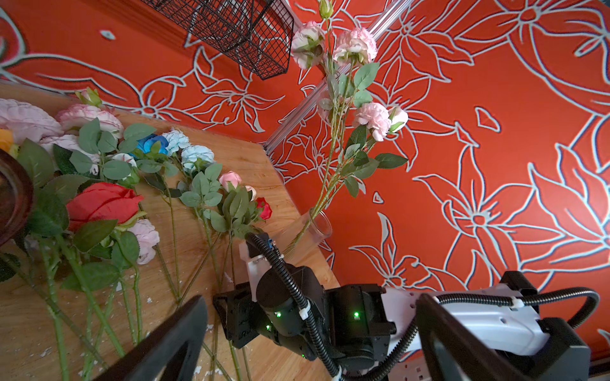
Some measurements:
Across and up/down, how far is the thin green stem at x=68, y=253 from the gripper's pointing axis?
The in-plane displacement from the gripper axis to the thin green stem at x=68, y=253 amounts to 0.275 m left and 0.089 m down.
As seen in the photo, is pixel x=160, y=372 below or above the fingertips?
Pixel x=160, y=372 appears below the fingertips in the photo.
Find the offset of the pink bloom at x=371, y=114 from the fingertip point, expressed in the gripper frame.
It needs 0.121 m right, 0.016 m up and 0.349 m forward.
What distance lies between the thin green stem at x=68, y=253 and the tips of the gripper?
Estimated at 0.316 m.
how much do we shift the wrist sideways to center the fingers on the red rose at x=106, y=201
Best guess: 0.259 m left.
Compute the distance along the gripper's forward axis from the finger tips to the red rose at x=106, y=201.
About 0.177 m.
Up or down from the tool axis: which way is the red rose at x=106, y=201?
In the gripper frame, the vertical direction toward the red rose at x=106, y=201 is down.
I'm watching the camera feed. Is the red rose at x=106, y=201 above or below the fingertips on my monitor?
The red rose at x=106, y=201 appears above the fingertips in the image.
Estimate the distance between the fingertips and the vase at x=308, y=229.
I'd put it at 0.342 m.
